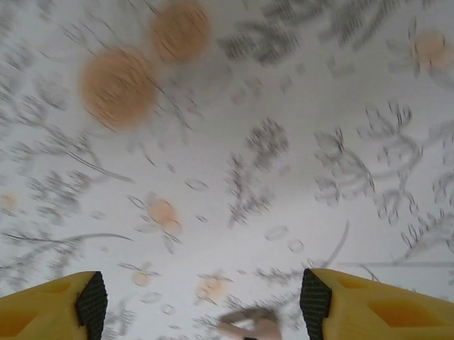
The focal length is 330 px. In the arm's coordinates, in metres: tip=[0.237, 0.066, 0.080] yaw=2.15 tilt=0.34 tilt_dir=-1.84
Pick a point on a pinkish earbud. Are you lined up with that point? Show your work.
Pinkish earbud: pixel (252, 328)
Spot straight below the gripper: (235, 207)
Gap right in the image ~ 0.010 m
Gap up in the image ~ -0.067 m
Image right, in the arm's axes = (cos(yaw), sin(yaw)) = (cos(2.15), sin(2.15)) = (-0.547, 0.837)
Image up, in the arm's axes = (-sin(yaw), cos(yaw)) = (-0.837, -0.547)
Move = gap right * image right + gap up * image up = 0.010 * (-0.547, 0.837) + (-0.067) * (-0.837, -0.547) = (0.051, 0.045) m
Goal = tip + move = (0.237, 0.066) + (0.051, 0.045) = (0.288, 0.111) m
Length of the move = sqrt(0.051**2 + 0.045**2) = 0.068 m
Lined up (within 0.02 m)? 0.068 >= 0.02, so no
